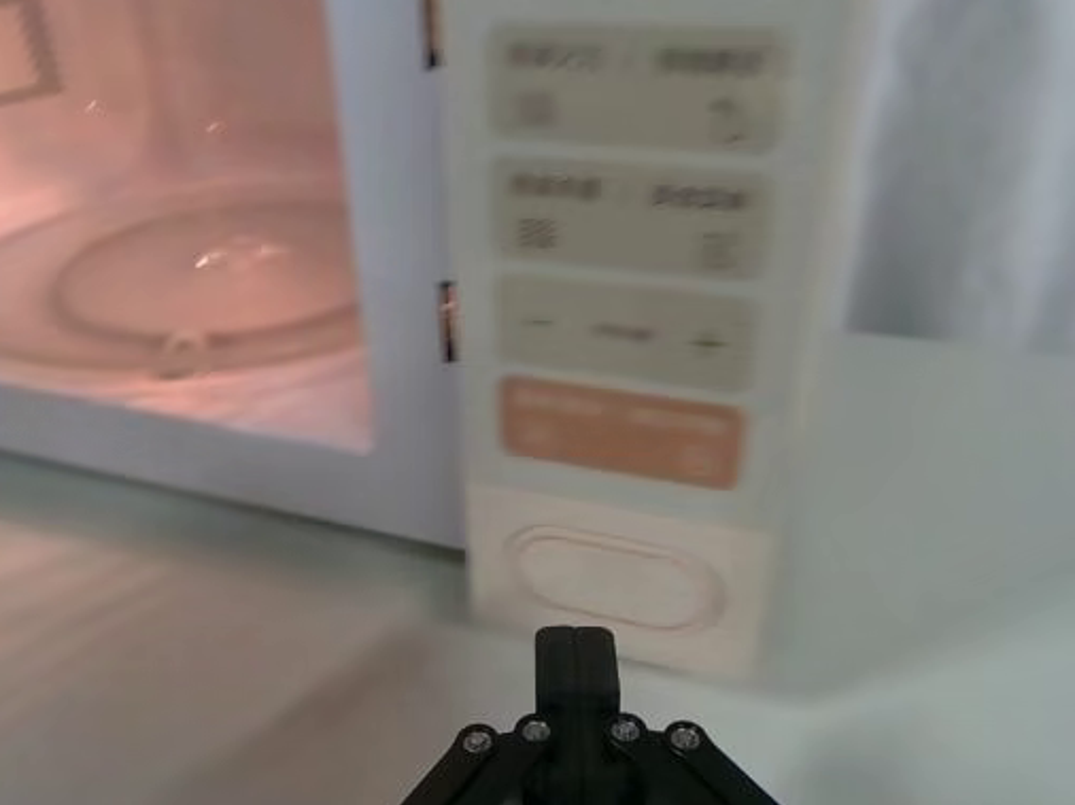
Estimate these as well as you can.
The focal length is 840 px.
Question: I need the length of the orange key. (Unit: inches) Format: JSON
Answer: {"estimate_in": 2.3}

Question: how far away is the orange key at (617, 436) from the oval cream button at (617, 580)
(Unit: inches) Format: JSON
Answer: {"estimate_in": 1.8}

